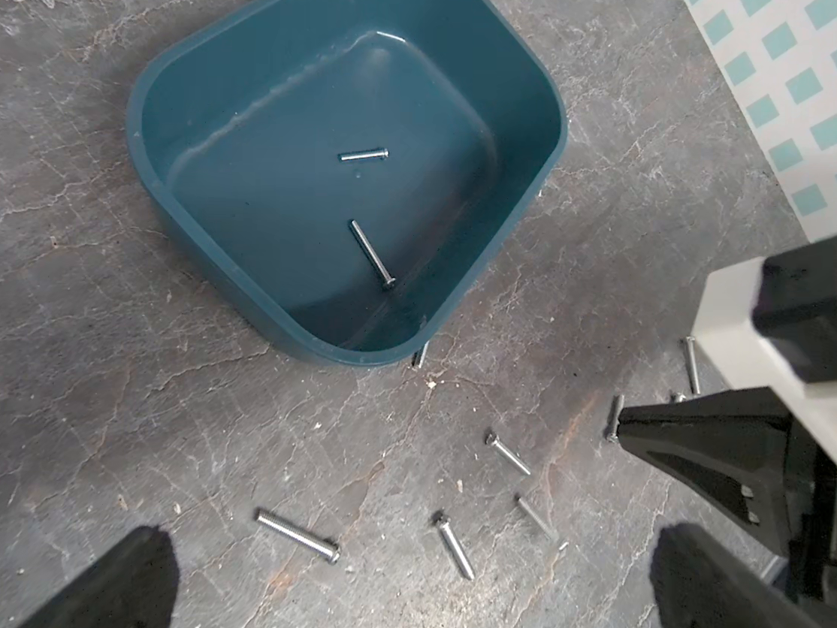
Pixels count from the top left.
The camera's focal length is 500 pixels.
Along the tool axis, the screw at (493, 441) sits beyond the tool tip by sixteen centimetres.
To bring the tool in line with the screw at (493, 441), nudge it right.
